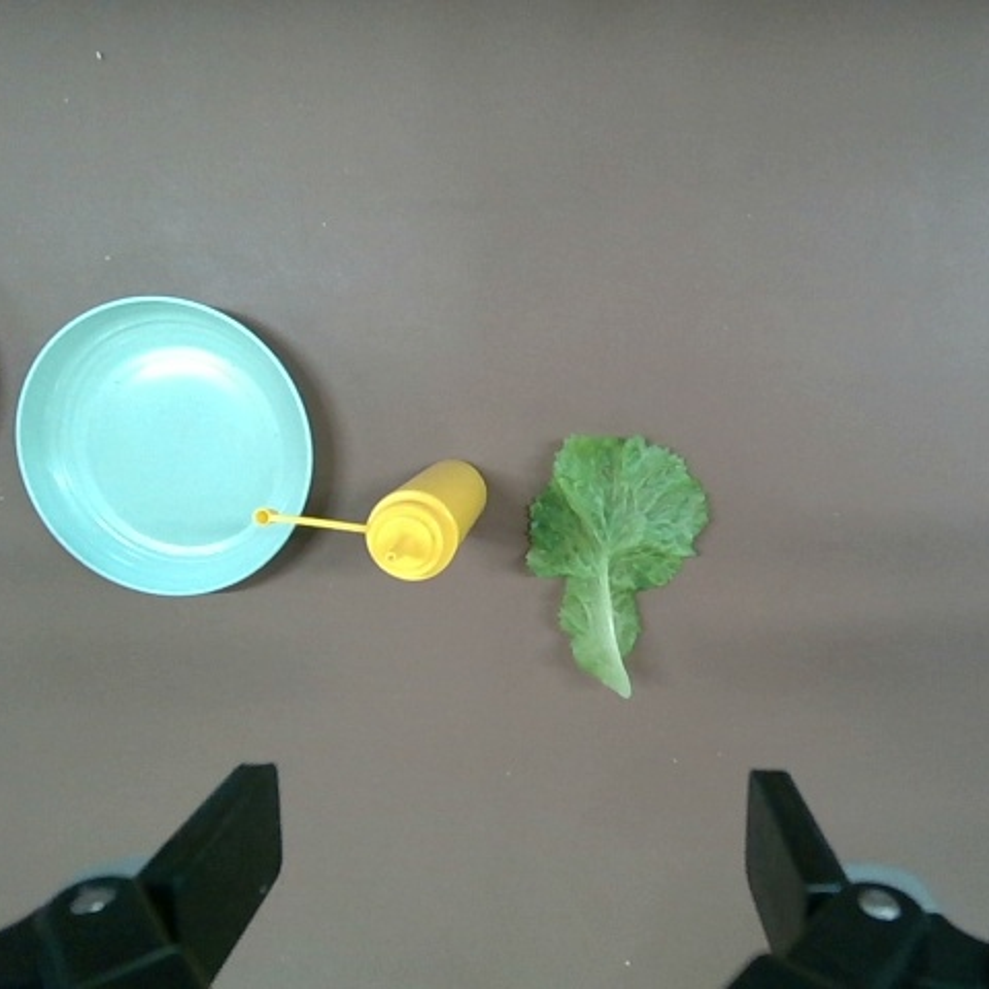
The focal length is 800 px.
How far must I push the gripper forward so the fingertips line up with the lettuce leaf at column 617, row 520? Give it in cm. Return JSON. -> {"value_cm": 36.7}
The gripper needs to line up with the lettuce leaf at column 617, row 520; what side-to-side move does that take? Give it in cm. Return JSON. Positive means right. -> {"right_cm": 4.3}
